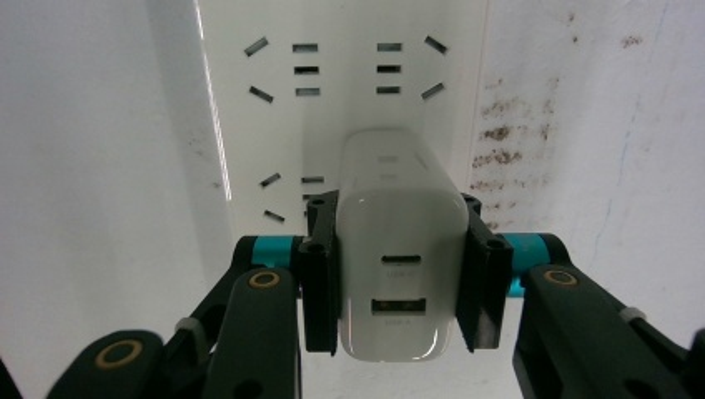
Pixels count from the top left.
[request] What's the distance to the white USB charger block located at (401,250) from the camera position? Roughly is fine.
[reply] 3 inches.
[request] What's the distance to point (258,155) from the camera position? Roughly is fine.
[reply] 5 inches.
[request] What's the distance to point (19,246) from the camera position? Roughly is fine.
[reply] 6 inches.
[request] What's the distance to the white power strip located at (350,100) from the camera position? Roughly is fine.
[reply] 4 inches.
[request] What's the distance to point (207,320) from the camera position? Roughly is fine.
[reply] 3 inches.
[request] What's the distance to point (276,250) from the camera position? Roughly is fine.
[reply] 3 inches.
